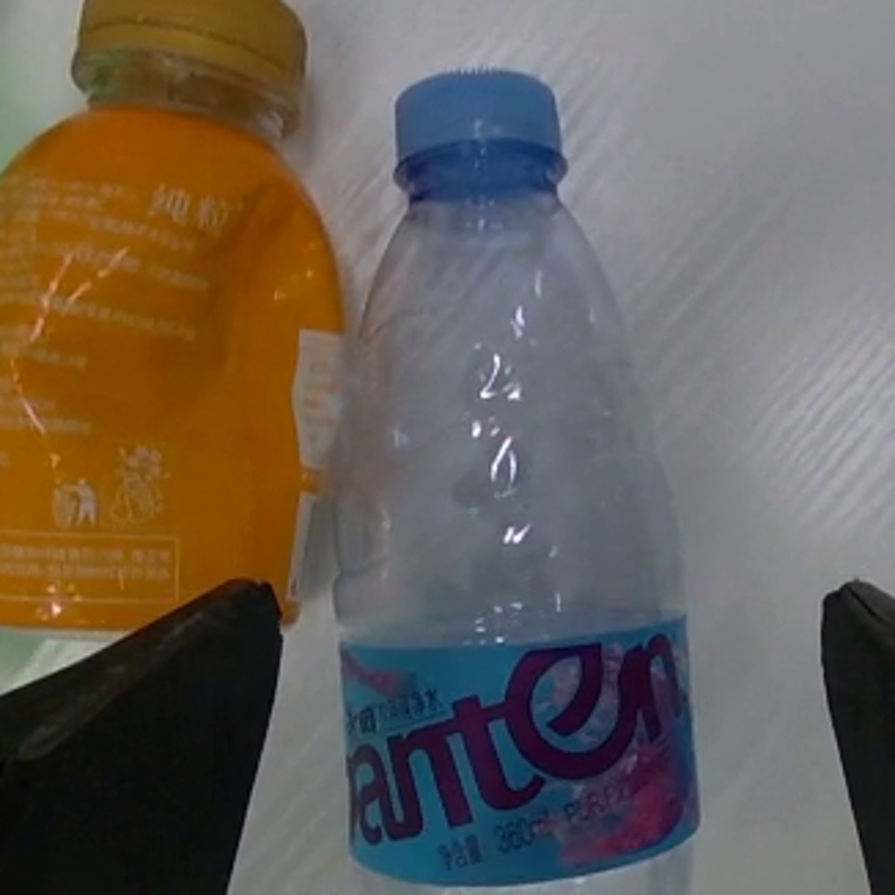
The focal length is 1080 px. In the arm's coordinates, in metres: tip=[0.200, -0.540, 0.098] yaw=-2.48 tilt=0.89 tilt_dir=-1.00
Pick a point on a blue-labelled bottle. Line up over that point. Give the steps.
Blue-labelled bottle: at (509, 594)
Going straight down, the gripper lands at: (541, 576)
Offset right in the picture: about -0.005 m
Offset up in the picture: about -0.003 m
Picture right, in the arm's axes = (cos(yaw), sin(yaw)) = (cos(-2.48), sin(-2.48)) = (-0.789, -0.614)
Picture up, in the arm's axes = (-sin(yaw), cos(yaw)) = (0.614, -0.789)
Move = offset right * picture right + offset up * picture up = -0.005 * (-0.789, -0.614) + (-0.003) * (0.614, -0.789) = (0.002, 0.005) m
New position = tip + move = (0.200, -0.540) + (0.002, 0.005) = (0.202, -0.535) m
Distance to move = sqrt(0.002^2 + 0.005^2) = 0.005 m
Already lined up (within 0.02 m)? 0.005 < 0.02, so yes
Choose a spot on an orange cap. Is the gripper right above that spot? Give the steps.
Orange cap: at (149, 4)
Going straight down, the gripper lands at: (541, 576)
Offset right in the picture: about -0.065 m
Offset up in the picture: about 0.097 m
Picture right, in the arm's axes = (cos(yaw), sin(yaw)) = (cos(-2.48), sin(-2.48)) = (-0.789, -0.614)
Picture up, in the arm's axes = (-sin(yaw), cos(yaw)) = (0.614, -0.789)
Move = offset right * picture right + offset up * picture up = -0.065 * (-0.789, -0.614) + 0.097 * (0.614, -0.789) = (0.111, -0.037) m
New position = tip + move = (0.200, -0.540) + (0.111, -0.037) = (0.311, -0.577) m
Distance to move = sqrt(0.111^2 + (-0.037)^2) = 0.117 m
Lined up (within 0.02 m)? 0.117 >= 0.02, so no
